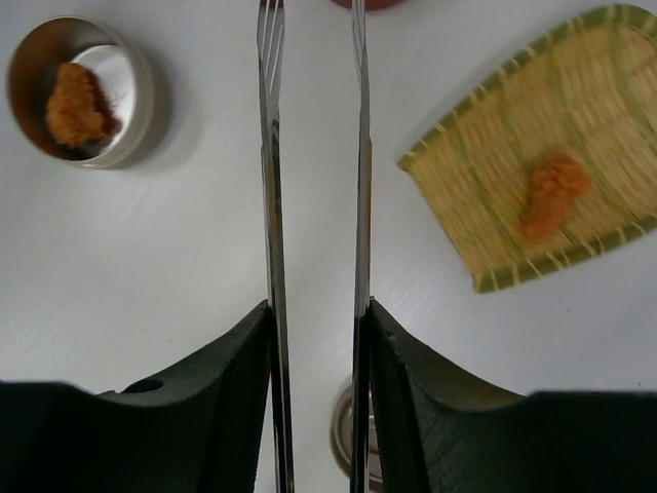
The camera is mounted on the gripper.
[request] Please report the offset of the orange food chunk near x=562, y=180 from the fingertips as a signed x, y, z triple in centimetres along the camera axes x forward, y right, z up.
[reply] [14.3, 17.5, 7.1]
